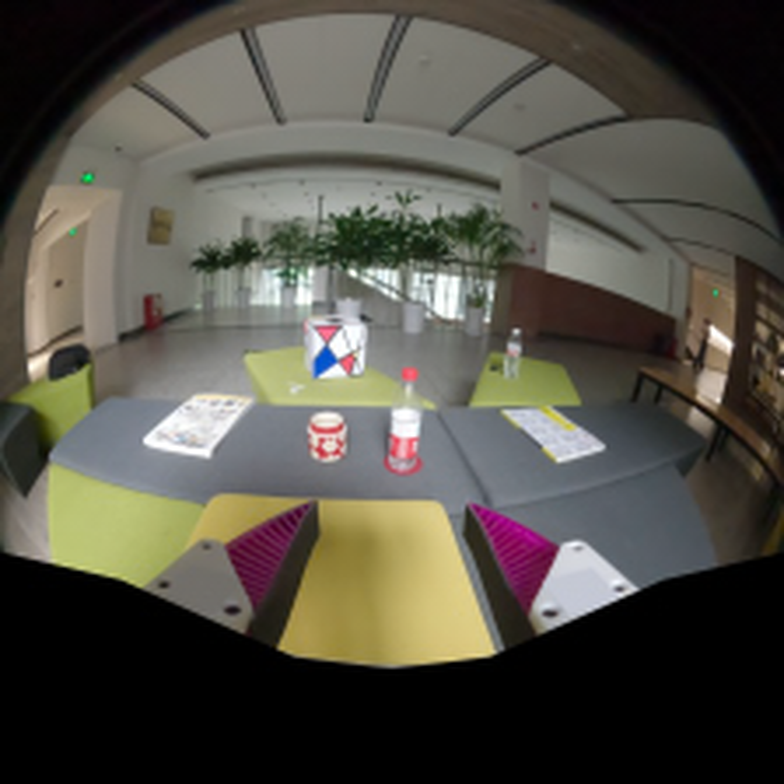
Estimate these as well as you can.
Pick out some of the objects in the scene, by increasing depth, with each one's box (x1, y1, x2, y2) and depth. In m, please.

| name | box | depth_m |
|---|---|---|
| plastic bottle | [385, 368, 424, 472] | 0.616 |
| red white cup | [308, 413, 346, 462] | 0.659 |
| magazine | [144, 396, 252, 458] | 0.743 |
| magazine | [500, 406, 606, 462] | 0.827 |
| white patterned box | [304, 315, 368, 378] | 1.142 |
| green stool | [245, 346, 399, 406] | 1.169 |
| green stool | [469, 354, 581, 406] | 1.343 |
| green potted plant | [315, 206, 385, 318] | 3.454 |
| green potted plant | [402, 214, 452, 332] | 3.669 |
| green potted plant | [444, 203, 522, 336] | 3.715 |
| red fire extinguisher box | [144, 294, 164, 329] | 3.723 |
| green potted plant | [189, 242, 228, 312] | 5.049 |
| green potted plant | [228, 238, 262, 308] | 5.208 |
| green potted plant | [262, 217, 312, 308] | 5.370 |

